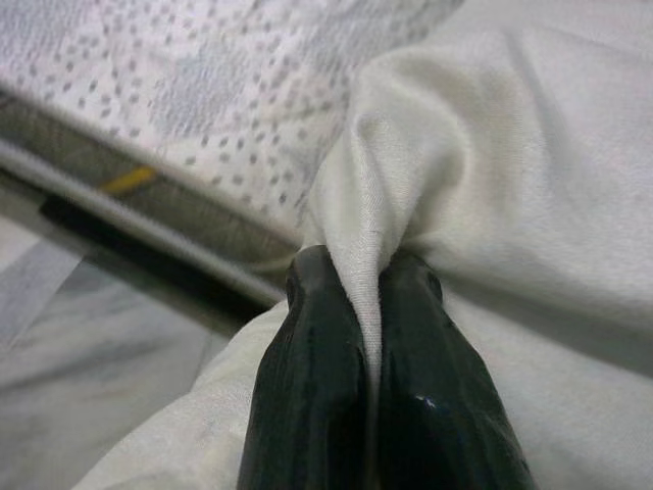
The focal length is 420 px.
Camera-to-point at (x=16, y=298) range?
about 0.654m

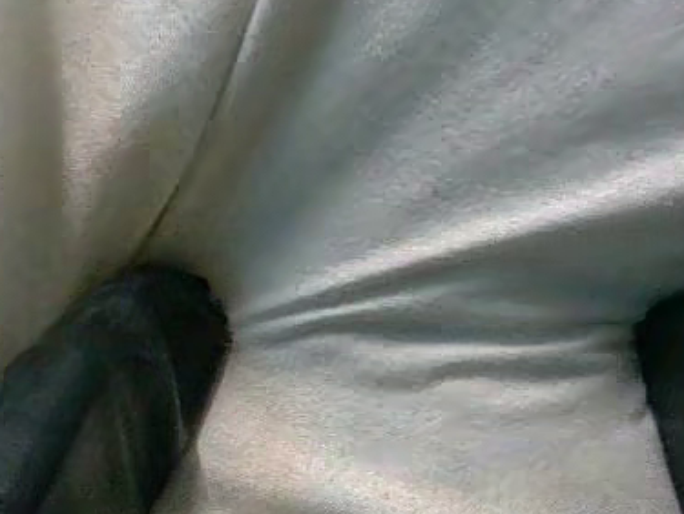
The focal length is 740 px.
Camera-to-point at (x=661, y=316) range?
about 0.089m

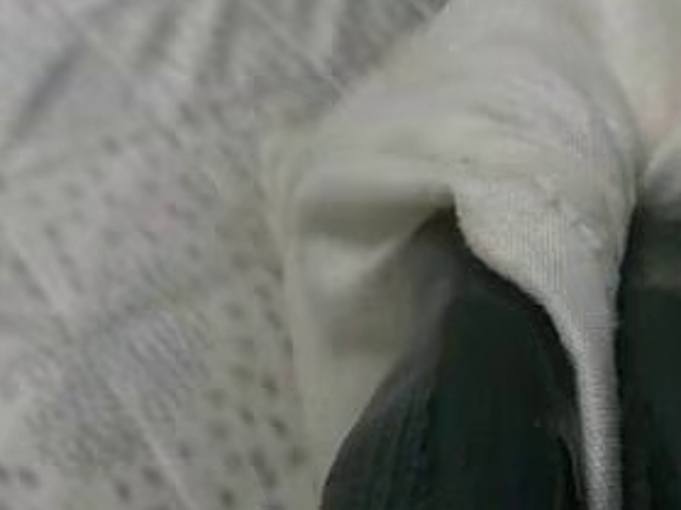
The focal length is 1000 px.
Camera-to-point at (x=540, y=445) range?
about 0.061m

